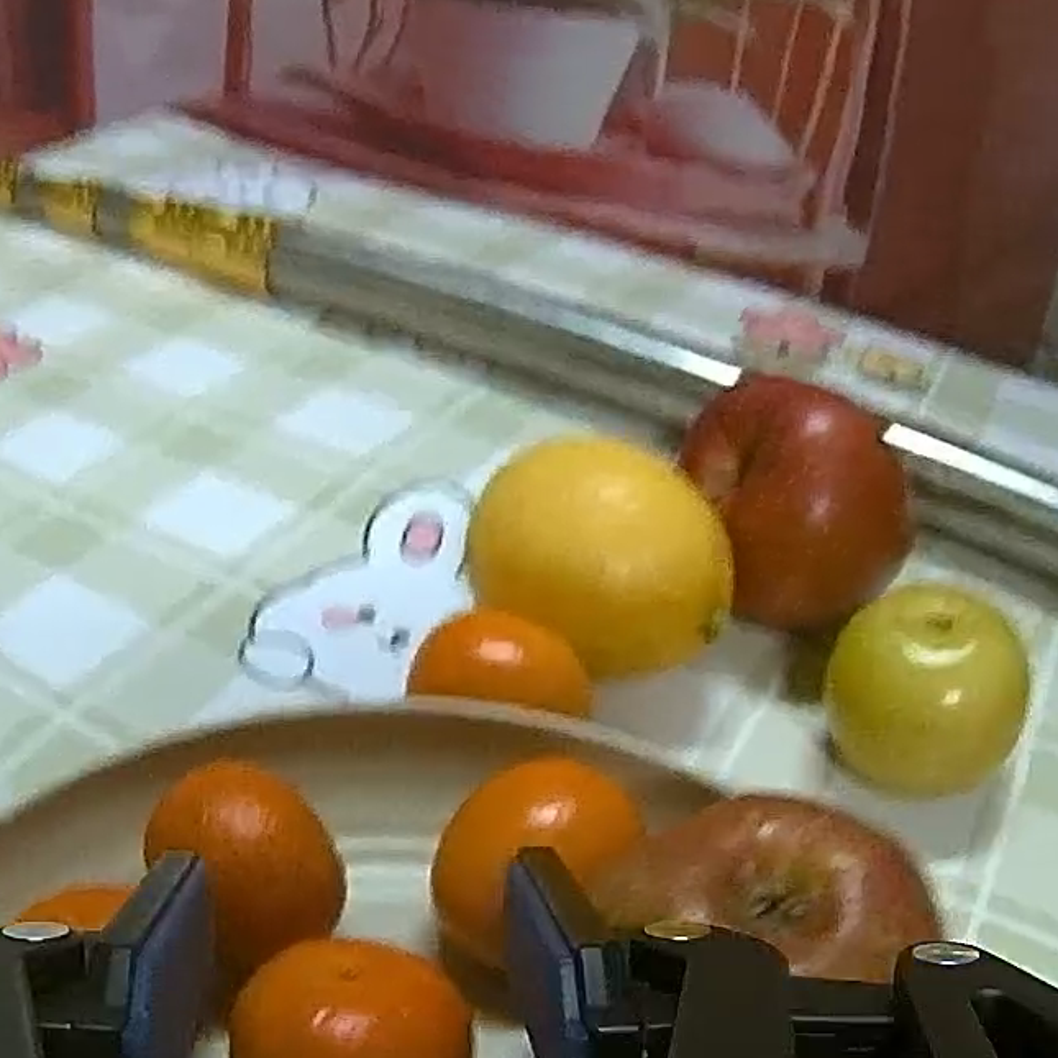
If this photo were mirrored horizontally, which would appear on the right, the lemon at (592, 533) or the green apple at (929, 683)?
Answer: the lemon
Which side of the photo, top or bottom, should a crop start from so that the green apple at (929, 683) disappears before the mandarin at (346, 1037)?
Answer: top
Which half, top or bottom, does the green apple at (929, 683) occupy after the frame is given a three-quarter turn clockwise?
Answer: top
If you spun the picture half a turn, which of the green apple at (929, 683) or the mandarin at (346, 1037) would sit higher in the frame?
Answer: the mandarin
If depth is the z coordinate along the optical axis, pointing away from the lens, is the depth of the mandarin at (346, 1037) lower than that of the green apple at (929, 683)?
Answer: yes
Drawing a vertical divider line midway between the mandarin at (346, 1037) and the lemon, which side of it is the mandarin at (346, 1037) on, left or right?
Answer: left
